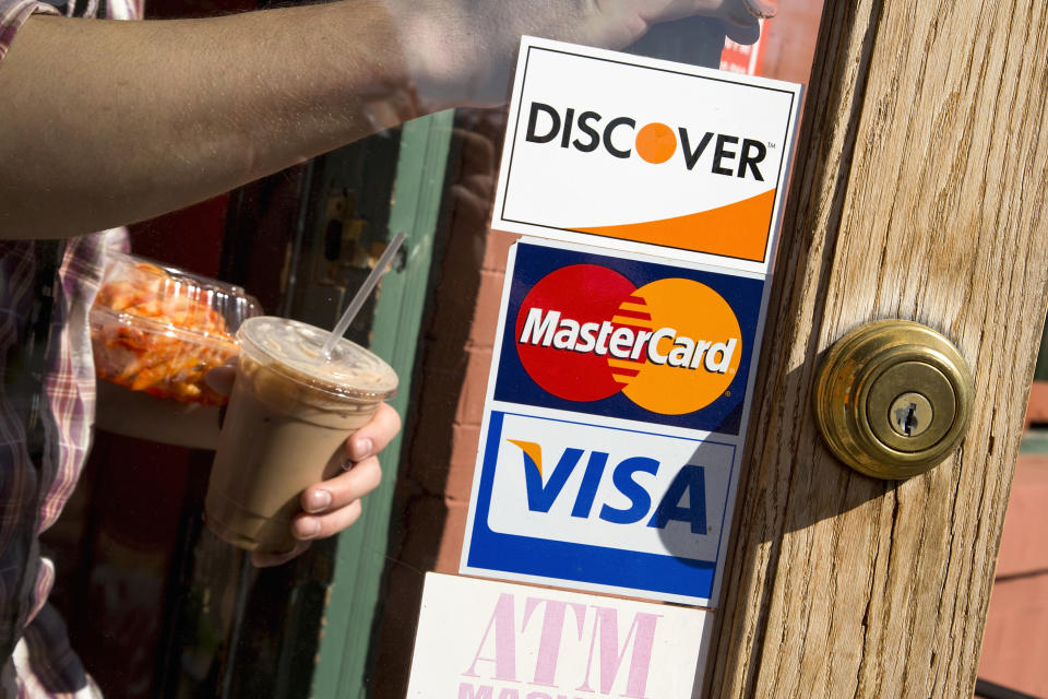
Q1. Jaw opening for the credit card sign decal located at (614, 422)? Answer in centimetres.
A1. 11.4 centimeters

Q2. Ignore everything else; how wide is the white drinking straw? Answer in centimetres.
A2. 0.5 centimeters

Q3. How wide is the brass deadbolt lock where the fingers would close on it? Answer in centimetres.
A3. 6.9 centimeters

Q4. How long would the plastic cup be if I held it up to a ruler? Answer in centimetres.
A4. 10.4 centimeters

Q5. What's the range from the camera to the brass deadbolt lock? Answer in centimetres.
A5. 59.2 centimeters

